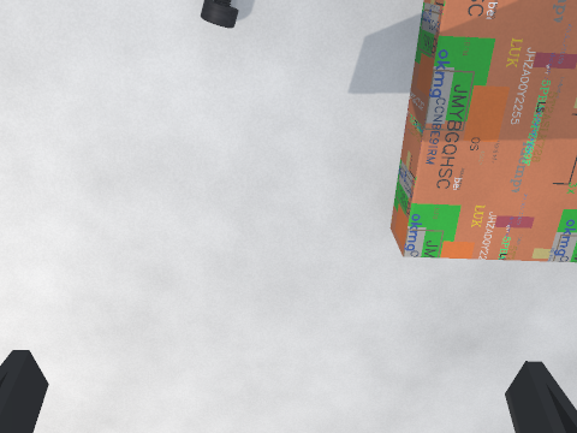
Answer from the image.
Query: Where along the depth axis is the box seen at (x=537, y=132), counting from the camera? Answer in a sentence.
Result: The box seen at (x=537, y=132) sits about 17.1 cm away.
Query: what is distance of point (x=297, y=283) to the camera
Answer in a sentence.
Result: I'd estimate 22.2 cm.
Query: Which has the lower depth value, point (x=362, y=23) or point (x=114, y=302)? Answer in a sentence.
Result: The closer one is point (x=362, y=23).
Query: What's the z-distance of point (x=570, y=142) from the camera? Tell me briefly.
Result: 17.3 cm.
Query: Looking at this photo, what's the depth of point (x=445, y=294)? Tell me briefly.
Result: Estimated at 22.6 cm.
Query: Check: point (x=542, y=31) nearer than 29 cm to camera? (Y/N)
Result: Y
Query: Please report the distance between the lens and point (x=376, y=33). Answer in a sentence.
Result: It's 18.1 cm away.
